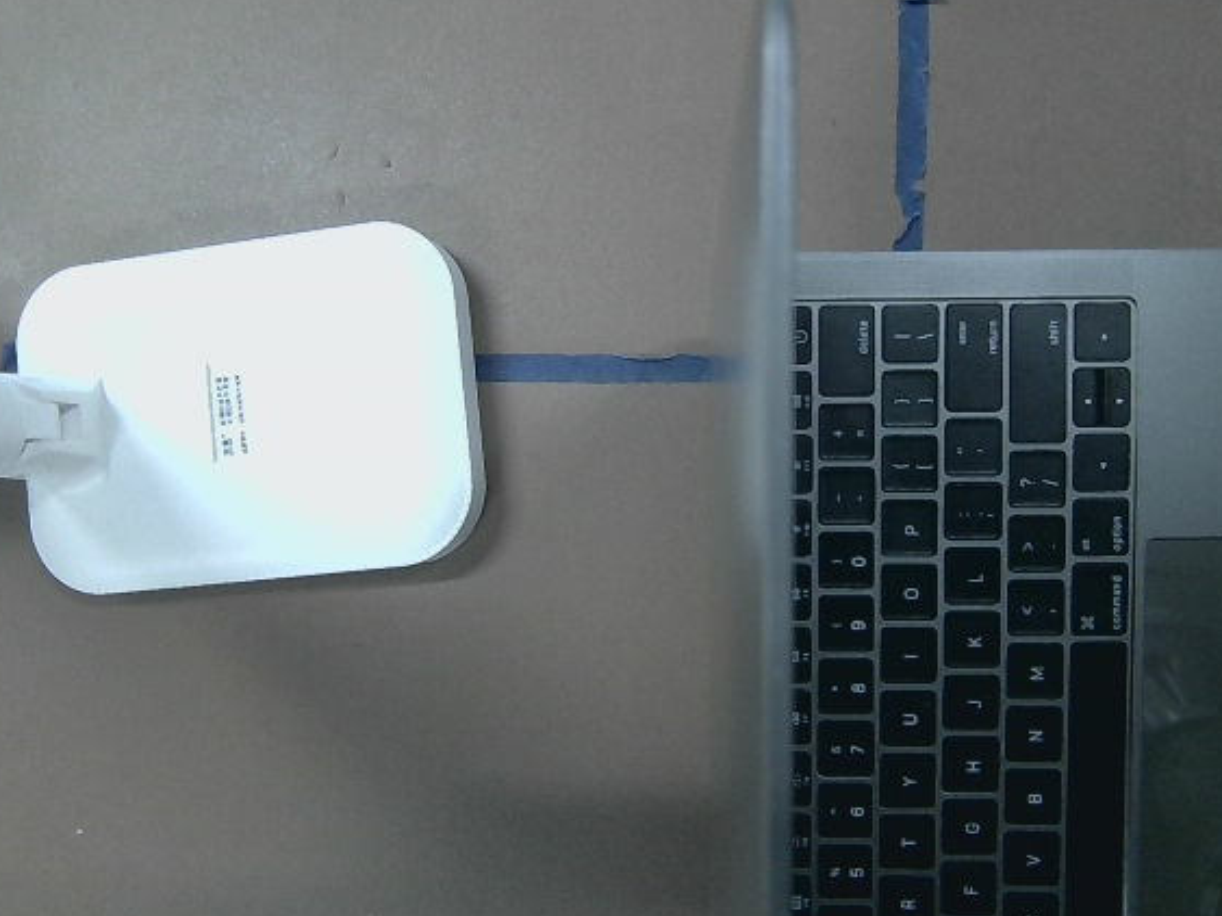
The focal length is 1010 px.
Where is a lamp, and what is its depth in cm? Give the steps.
Position in the image: (252, 402)
Endpoints: (206, 249), (236, 582)
Size in the image = sqrt((236 - 206)^2 + (582 - 249)^2) = 334 px
Physical size: about 12.1 cm
Depth = focal length * physical size / size in the image = 1010 * 12.1 / 334 = 36.6 cm
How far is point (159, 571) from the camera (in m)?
0.37
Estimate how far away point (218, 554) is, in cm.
36.5
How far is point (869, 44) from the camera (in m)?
0.34
